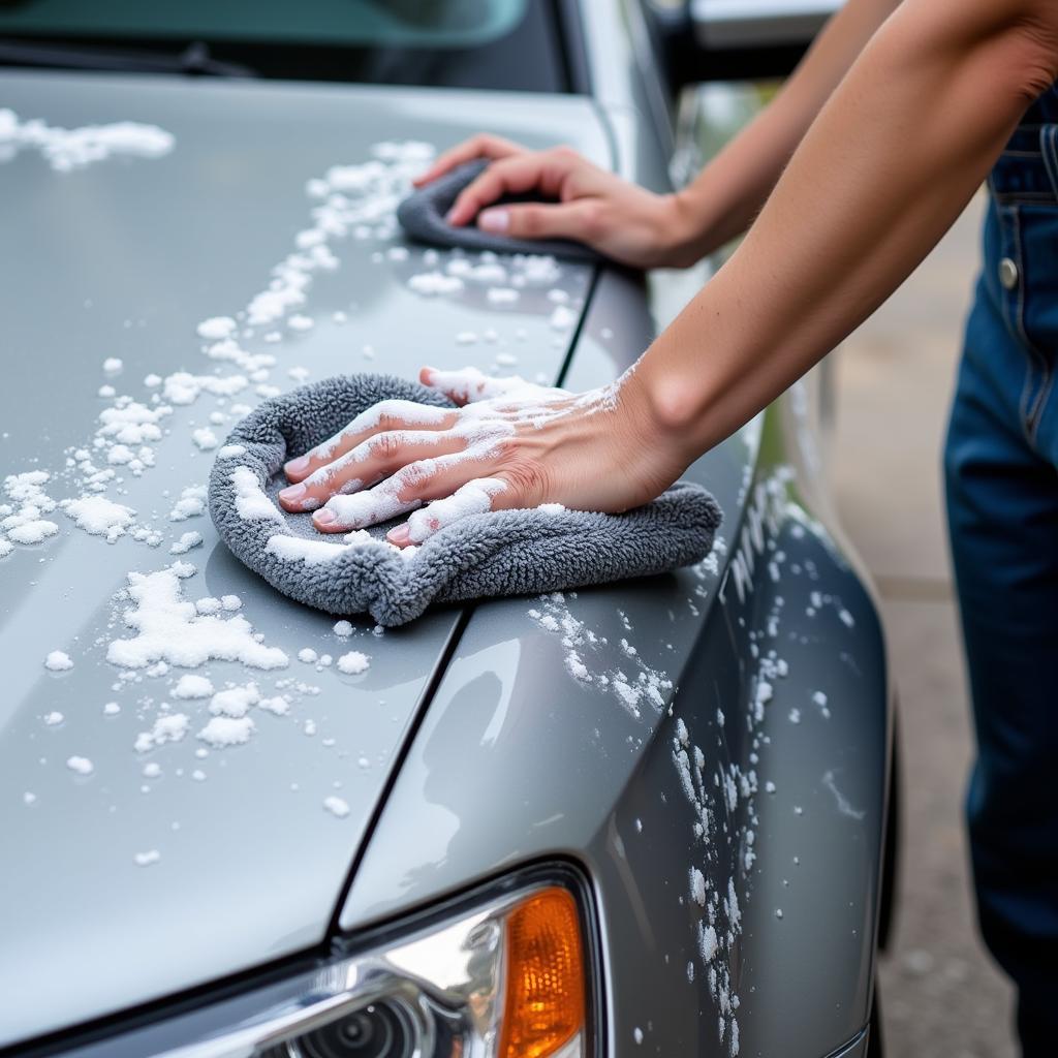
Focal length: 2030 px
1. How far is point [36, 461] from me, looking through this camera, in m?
Roughly 1.390 metres.
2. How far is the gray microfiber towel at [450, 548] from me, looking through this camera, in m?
Roughly 1.278 metres.
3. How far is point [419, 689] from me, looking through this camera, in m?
Roughly 1.237 metres.
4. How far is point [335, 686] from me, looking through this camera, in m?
Roughly 1.232 metres.
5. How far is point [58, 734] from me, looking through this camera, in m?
Roughly 1.194 metres.
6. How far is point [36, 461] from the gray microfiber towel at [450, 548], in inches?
Roughly 12.4 inches.
